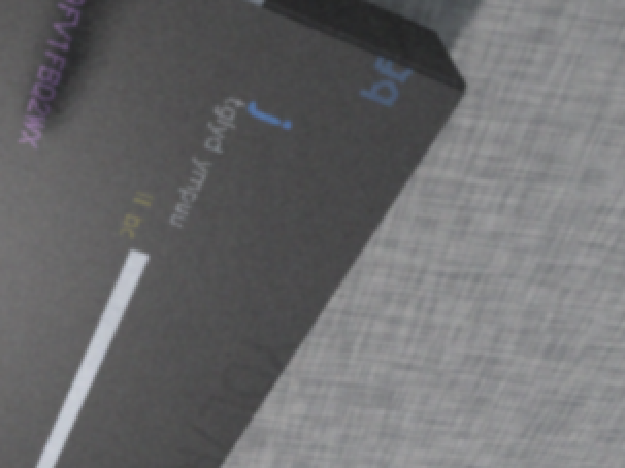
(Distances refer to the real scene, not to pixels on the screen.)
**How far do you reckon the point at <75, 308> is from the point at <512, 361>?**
Measured in 3D, the distance from the point at <75, 308> to the point at <512, 361> is 4.9 inches.

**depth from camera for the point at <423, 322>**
The photo places the point at <423, 322> at a depth of 8.8 inches.

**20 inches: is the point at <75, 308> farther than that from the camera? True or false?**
False.

